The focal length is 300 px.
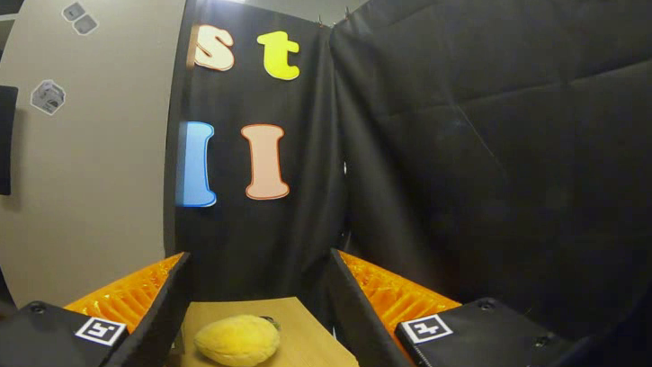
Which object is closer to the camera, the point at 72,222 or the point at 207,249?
the point at 72,222

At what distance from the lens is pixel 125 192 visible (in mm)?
277

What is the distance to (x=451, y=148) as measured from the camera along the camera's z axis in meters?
0.705

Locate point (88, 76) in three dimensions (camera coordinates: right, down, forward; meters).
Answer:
(-0.262, -0.128, 0.216)

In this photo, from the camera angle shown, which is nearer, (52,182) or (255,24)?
(52,182)

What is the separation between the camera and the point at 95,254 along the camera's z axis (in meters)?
0.258

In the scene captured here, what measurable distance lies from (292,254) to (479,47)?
3.046 ft

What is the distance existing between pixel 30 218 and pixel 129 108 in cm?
20.2

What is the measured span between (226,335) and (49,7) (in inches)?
28.21

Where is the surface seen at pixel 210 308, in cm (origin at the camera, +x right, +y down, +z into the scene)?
(-33.7, 48.0, 80.7)

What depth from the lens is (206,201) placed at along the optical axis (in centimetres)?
76.6

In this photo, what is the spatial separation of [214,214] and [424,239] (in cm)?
63.5

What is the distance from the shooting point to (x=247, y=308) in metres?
0.841

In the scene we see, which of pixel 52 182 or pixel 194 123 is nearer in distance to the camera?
pixel 52 182

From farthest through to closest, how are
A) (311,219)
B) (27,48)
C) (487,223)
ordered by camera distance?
(311,219), (487,223), (27,48)

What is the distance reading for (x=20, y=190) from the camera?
18.0 cm

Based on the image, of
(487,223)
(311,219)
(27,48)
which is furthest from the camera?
(311,219)

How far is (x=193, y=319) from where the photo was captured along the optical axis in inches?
27.79

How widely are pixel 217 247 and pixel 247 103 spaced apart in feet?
1.805

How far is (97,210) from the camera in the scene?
0.836 feet

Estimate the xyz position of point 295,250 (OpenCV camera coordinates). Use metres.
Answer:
(-0.098, 0.273, 0.999)

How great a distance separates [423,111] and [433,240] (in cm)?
40.7

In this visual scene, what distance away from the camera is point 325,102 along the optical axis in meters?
1.071
